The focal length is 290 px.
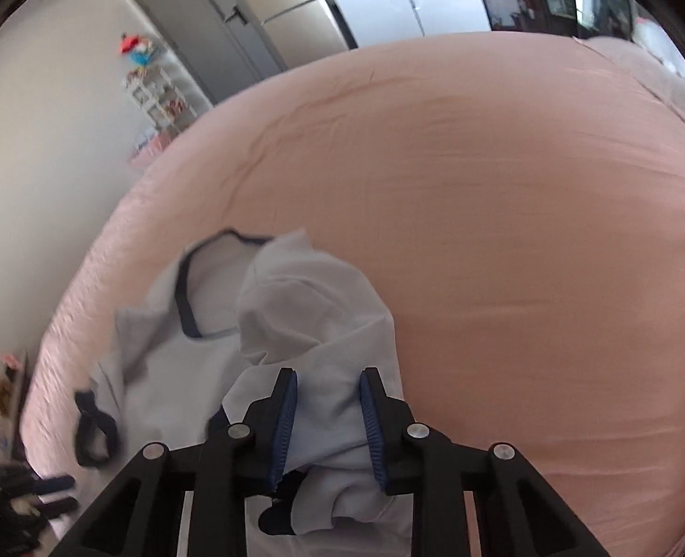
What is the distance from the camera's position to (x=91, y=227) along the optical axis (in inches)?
52.45

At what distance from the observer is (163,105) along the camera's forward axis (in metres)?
1.617

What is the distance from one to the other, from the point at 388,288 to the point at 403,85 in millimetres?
390

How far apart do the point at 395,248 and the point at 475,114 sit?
22.2 centimetres

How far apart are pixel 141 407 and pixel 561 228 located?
324 millimetres

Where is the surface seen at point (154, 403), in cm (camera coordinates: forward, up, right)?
(15.4, -8.5, -13.1)

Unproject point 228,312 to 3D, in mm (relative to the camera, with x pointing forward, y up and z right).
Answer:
(219, -26, -92)

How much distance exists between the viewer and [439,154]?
242 mm

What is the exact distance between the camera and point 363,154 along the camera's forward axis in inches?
11.23

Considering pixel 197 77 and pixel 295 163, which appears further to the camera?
pixel 197 77

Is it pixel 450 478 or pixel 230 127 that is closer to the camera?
pixel 450 478

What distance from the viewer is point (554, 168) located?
0.185m

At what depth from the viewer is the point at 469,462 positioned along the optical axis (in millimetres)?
62

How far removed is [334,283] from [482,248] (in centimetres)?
10.2

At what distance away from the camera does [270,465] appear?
62mm

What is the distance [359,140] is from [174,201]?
353mm

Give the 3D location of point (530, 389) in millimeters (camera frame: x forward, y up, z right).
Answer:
(113, -53, 95)

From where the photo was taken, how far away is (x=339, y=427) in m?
0.095

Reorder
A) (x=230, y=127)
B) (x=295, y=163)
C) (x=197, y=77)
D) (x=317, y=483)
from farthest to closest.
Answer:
(x=197, y=77) → (x=230, y=127) → (x=295, y=163) → (x=317, y=483)

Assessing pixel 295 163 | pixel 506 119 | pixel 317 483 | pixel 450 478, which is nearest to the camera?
pixel 450 478

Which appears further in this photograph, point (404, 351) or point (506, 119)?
point (506, 119)

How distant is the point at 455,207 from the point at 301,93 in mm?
534

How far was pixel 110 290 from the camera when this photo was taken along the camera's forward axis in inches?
14.50
